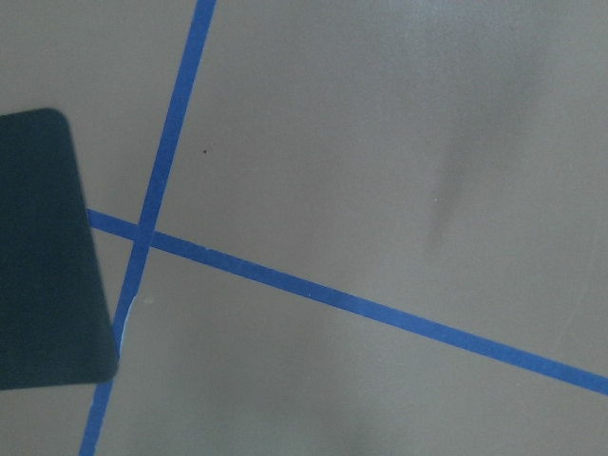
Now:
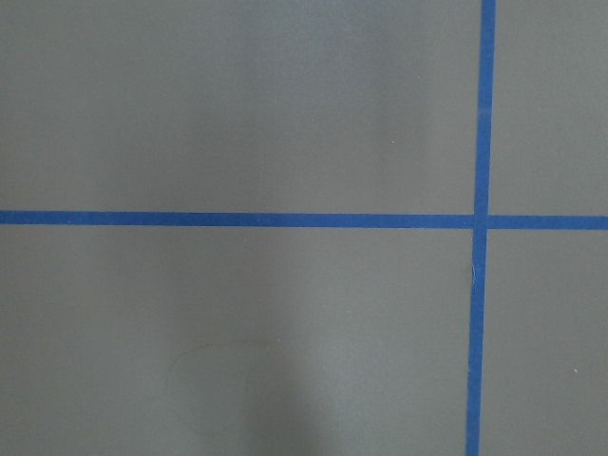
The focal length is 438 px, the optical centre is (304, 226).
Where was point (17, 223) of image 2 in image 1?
[242, 275]
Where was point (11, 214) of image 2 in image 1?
[239, 262]
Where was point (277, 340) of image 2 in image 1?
out of view
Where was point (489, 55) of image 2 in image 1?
out of view
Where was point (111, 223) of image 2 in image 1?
[359, 312]
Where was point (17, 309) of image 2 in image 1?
[210, 372]
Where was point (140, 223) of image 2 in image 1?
[394, 323]
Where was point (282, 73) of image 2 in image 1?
out of view
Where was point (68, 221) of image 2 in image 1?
[307, 293]
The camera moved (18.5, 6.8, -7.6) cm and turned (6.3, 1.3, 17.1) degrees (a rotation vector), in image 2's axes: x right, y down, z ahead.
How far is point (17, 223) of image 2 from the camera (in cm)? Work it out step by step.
Same point in image 1: (242, 275)
Lens distortion: small
Corrected for the turn = (242, 275) rotated by (-6.3, -1.3, -17.1) degrees = (255, 342)
Disparity in x = 255 - 17 = 238 px
Pixels from centre = 255 - 304 = -49 px
Depth = (focal length * move right - pixels from centre * move ahead) / disparity = (438 * 18.5 - (-49) * (-7.6)) / 238 = (8103 - 372.4) / 238 = 7730.6 / 238 = 32.5 cm
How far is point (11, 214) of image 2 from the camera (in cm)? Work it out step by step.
Same point in image 1: (239, 262)
Lens distortion: small
Corrected for the turn = (239, 262) rotated by (-6.3, -1.3, -17.1) degrees = (249, 330)
Disparity in x = 249 - 11 = 238 px
Pixels from centre = 249 - 304 = -55 px
Depth = (focal length * move right - pixels from centre * move ahead) / disparity = (438 * 18.5 - (-55) * (-7.6)) / 238 = (8103 - 418) / 238 = 7685 / 238 = 32.3 cm
